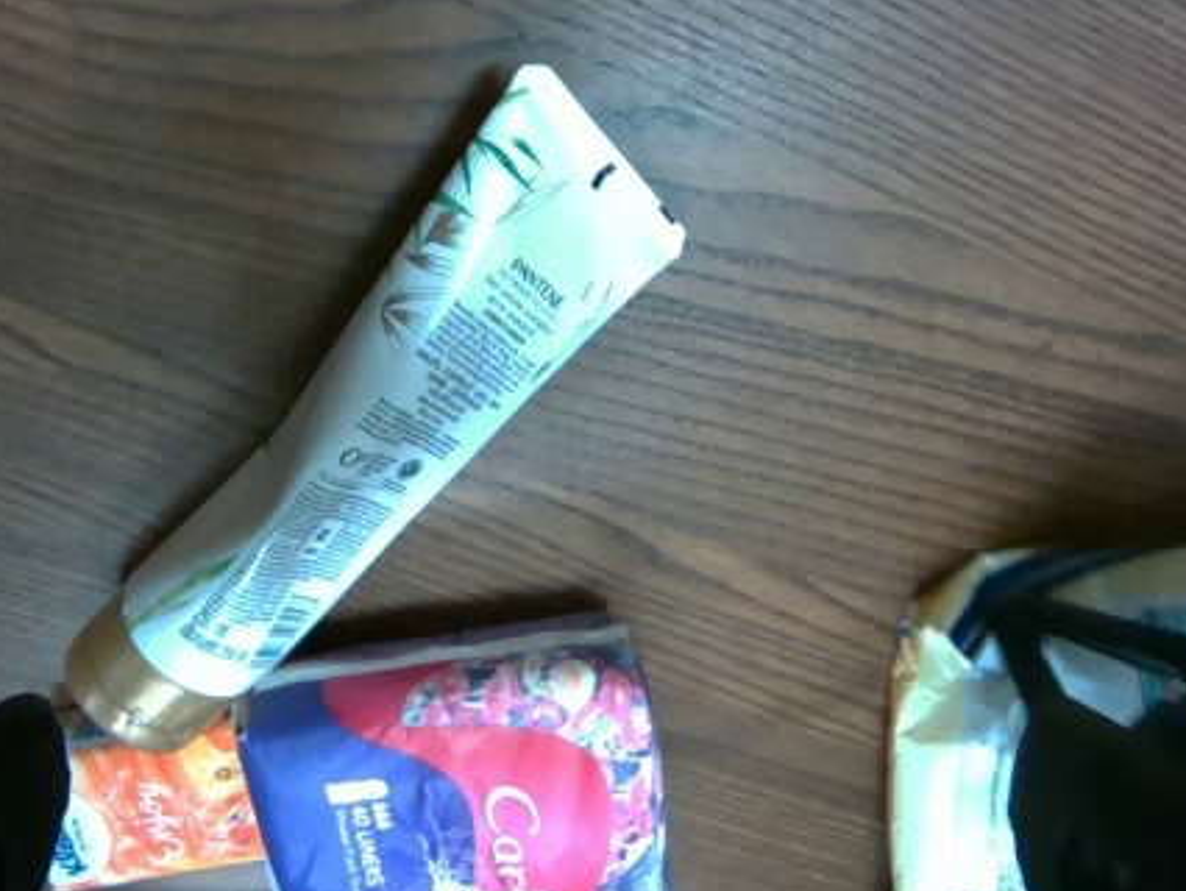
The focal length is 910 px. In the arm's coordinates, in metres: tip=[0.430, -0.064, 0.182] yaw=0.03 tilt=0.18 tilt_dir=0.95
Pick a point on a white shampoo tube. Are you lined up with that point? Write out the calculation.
White shampoo tube: at (547, 235)
Spot straight below the gripper: (456, 383)
Gap right in the image ≈ 0.024 m
Gap up in the image ≈ 0.037 m
Image right, in the arm's axes = (cos(yaw), sin(yaw)) = (cos(0.03), sin(0.03)) = (1.000, 0.030)
Image up, in the arm's axes = (-sin(yaw), cos(yaw)) = (-0.030, 1.000)
Move = gap right * image right + gap up * image up = 0.024 * (1.000, 0.030) + 0.037 * (-0.030, 1.000) = (0.023, 0.038) m
Target = tip + move = (0.430, -0.064) + (0.023, 0.038) = (0.453, -0.026) m
Distance to move = sqrt(0.023^2 + 0.038^2) = 0.044 m
Lined up (within 0.02 m)? 0.044 >= 0.02, so no
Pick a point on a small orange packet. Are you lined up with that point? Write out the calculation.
Small orange packet: at (162, 819)
Spot straight below the gripper: (456, 383)
Gap right in the image ≈ -0.094 m
Gap up in the image ≈ -0.145 m
Image right, in the arm's axes = (cos(yaw), sin(yaw)) = (cos(0.03), sin(0.03)) = (1.000, 0.030)
Image up, in the arm's axes = (-sin(yaw), cos(yaw)) = (-0.030, 1.000)
Move = gap right * image right + gap up * image up = -0.094 * (1.000, 0.030) + (-0.145) * (-0.030, 1.000) = (-0.090, -0.148) m
Target = tip + move = (0.430, -0.064) + (-0.090, -0.148) = (0.340, -0.212) m
Distance to move = sqrt((-0.090)^2 + (-0.148)^2) = 0.173 m
Lined up (within 0.02 m)? 0.173 >= 0.02, so no
